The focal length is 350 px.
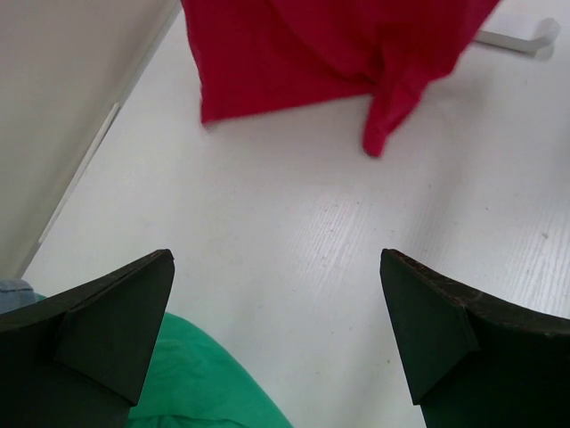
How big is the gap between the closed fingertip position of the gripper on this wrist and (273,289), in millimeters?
259

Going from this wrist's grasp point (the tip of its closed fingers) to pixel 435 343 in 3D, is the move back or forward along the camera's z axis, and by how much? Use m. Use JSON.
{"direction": "back", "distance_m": 0.054}

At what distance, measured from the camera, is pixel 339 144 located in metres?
0.44

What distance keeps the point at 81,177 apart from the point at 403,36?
469 mm

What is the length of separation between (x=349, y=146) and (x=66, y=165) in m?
0.42

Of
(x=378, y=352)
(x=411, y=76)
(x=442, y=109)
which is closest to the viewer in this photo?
(x=378, y=352)

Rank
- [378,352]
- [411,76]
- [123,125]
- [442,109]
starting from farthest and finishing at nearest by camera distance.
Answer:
1. [123,125]
2. [442,109]
3. [411,76]
4. [378,352]

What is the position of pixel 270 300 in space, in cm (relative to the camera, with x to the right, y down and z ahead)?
(-2.0, 9.3, 39.7)

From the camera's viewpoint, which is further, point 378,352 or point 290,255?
point 290,255

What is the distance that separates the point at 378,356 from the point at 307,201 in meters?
0.19

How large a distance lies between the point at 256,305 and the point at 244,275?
0.122ft

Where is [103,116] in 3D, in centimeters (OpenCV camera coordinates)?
(-28.6, -15.9, 53.7)

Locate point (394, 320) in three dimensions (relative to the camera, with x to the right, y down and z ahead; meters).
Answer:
(0.040, 0.038, 0.132)

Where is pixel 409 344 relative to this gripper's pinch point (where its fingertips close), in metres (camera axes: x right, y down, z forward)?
(0.046, 0.026, -0.034)

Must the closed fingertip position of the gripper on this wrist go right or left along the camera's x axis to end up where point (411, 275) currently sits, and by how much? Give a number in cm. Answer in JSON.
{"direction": "right", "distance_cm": 4.6}

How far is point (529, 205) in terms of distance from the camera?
369mm

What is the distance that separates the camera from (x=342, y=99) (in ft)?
1.49

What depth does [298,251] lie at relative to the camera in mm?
407

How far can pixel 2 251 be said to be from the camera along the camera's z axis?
1.560 ft

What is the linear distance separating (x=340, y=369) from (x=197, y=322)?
0.17 m

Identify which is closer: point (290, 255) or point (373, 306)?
point (373, 306)

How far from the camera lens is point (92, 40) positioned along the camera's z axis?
0.49m

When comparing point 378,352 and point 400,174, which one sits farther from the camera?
point 400,174

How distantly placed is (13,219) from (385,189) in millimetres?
499

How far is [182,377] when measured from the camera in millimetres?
373

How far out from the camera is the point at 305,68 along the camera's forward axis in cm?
43.8

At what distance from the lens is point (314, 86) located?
0.45 m
